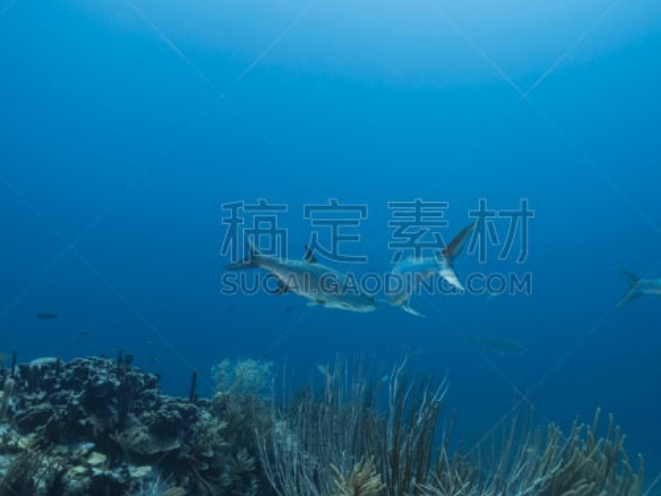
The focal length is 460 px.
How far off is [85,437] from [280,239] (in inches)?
233

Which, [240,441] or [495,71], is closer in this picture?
[240,441]

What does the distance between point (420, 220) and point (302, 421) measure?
6.97 metres

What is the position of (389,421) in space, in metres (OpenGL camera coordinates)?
(0.58, -1.63, -4.23)

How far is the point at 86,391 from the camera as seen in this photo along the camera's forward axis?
574 centimetres

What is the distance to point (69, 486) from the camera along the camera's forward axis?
445 centimetres

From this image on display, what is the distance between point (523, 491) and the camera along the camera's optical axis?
373 centimetres

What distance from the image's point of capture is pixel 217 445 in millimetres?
5506

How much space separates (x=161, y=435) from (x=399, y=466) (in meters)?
2.97

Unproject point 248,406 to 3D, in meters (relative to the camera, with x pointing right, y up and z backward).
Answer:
(-1.07, -2.16, -6.34)

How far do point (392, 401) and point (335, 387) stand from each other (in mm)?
666

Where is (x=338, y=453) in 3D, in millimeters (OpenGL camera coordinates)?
(102, -1951, -4334)

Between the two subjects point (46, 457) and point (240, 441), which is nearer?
point (46, 457)

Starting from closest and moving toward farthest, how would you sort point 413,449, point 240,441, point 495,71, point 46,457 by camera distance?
point 413,449
point 46,457
point 240,441
point 495,71

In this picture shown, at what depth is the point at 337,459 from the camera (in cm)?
422

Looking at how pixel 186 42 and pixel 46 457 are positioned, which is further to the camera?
pixel 186 42

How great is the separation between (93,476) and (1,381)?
443 cm

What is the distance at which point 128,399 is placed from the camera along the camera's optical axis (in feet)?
19.3

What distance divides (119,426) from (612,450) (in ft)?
18.0

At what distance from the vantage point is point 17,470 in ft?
14.0

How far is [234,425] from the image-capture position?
20.4 ft

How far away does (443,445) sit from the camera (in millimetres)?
3760

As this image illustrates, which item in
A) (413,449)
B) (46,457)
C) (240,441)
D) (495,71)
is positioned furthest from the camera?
(495,71)
